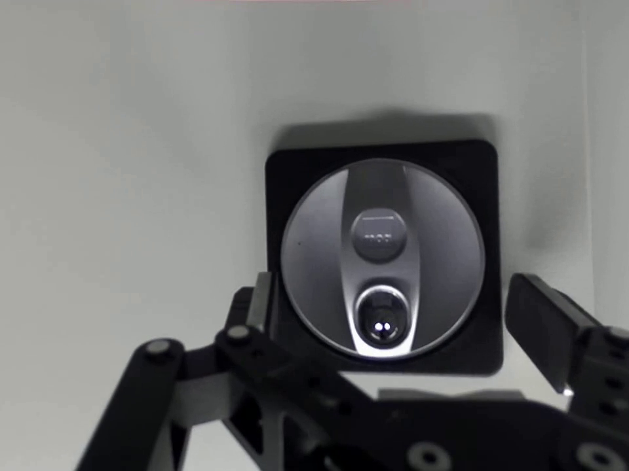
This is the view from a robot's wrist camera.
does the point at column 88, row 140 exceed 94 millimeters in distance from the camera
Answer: Yes
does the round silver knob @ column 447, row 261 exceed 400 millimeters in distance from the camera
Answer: No
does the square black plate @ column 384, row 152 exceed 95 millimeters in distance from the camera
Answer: Yes
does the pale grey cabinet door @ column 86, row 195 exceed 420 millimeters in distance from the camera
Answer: No
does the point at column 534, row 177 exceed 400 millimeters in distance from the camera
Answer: No
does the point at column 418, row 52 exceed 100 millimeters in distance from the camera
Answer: Yes
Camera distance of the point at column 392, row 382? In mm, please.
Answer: 193 millimeters
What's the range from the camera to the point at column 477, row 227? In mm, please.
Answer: 171 millimeters
